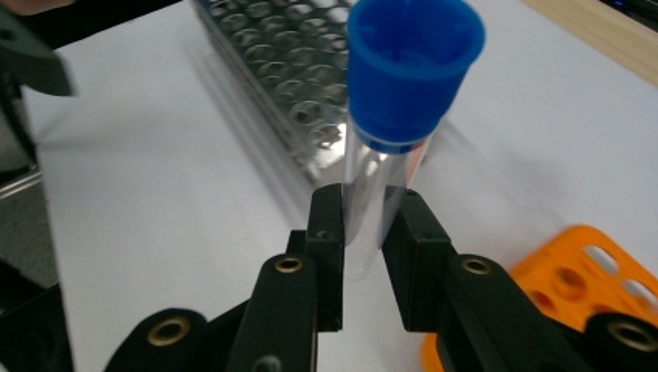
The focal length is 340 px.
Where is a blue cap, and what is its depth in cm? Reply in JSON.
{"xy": [416, 37], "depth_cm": 5.1}
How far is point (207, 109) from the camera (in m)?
0.324
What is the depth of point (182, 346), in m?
0.053
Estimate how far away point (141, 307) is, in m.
0.238
